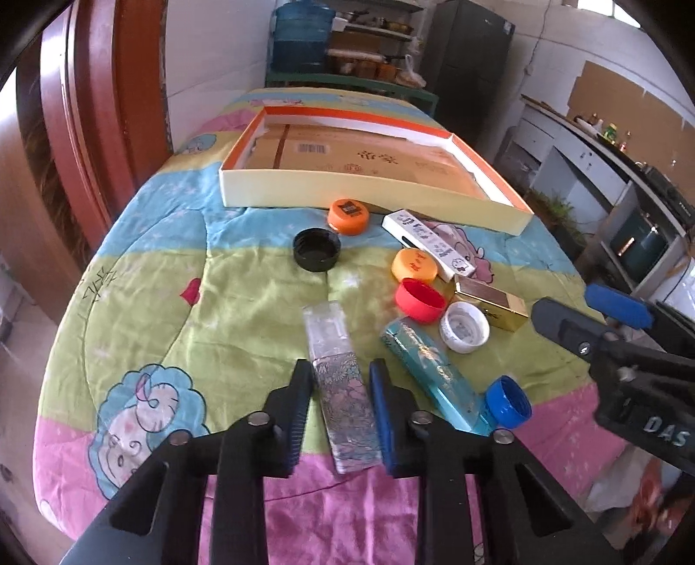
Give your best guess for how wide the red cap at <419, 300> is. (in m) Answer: Approximately 0.030 meters
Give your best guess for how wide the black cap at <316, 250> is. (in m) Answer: Approximately 0.030 meters
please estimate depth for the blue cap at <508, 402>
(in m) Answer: Approximately 0.108 meters
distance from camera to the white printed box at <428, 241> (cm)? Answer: Approximately 18.8 centimeters
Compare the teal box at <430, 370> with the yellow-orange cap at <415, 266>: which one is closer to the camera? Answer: The teal box
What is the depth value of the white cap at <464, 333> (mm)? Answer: Approximately 150 millimeters
